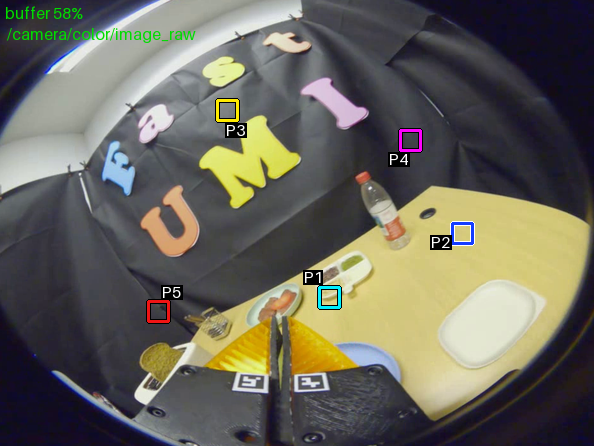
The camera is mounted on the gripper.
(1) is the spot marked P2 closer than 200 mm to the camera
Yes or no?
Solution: No
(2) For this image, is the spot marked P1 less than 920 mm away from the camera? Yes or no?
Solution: Yes
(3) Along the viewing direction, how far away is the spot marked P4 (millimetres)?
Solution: 748
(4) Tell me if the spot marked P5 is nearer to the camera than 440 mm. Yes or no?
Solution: No
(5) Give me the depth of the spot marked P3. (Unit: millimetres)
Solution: 767
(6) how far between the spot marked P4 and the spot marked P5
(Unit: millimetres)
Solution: 1555
